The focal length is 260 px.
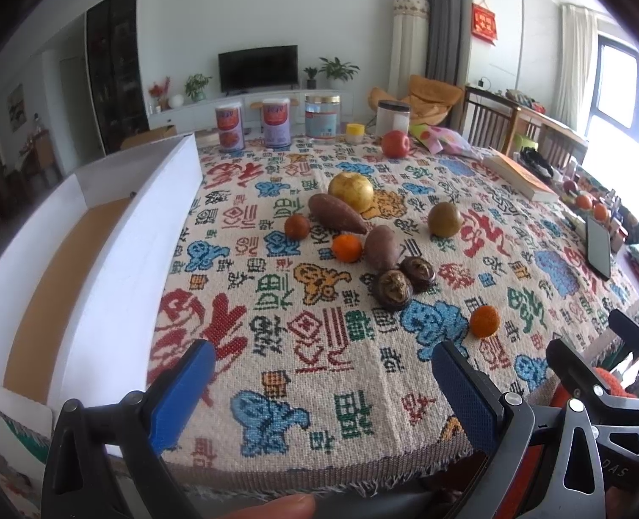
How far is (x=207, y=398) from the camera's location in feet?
0.597

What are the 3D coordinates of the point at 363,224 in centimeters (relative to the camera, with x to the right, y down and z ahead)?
(5.5, -4.4, 32.0)

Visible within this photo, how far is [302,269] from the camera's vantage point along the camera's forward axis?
0.293m

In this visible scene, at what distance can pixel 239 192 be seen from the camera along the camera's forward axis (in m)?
0.429

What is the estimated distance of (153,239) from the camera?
251 mm

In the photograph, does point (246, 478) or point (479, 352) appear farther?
point (479, 352)

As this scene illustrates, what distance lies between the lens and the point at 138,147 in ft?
1.245

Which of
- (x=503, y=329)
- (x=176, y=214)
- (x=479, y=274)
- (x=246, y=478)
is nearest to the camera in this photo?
(x=246, y=478)

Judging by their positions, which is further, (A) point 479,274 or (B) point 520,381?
(A) point 479,274

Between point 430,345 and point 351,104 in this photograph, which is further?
point 351,104

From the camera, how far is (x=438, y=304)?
0.838 ft

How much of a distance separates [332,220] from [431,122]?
194.4cm

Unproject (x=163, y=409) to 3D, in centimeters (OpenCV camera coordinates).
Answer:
(-4.8, 4.6, 6.0)

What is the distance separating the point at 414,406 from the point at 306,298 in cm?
14.7

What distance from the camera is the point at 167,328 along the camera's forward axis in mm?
229

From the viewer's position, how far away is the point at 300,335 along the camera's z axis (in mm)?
231

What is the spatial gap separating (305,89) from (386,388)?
10.034 feet

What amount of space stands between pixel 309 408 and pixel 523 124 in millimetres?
3217

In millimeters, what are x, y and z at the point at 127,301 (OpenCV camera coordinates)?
(-170, 36, 184)

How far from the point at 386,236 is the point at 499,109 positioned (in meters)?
2.392

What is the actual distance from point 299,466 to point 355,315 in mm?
148

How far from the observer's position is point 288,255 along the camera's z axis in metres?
0.309

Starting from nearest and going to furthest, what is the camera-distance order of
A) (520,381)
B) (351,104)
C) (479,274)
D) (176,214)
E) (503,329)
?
(520,381) → (503,329) → (479,274) → (176,214) → (351,104)
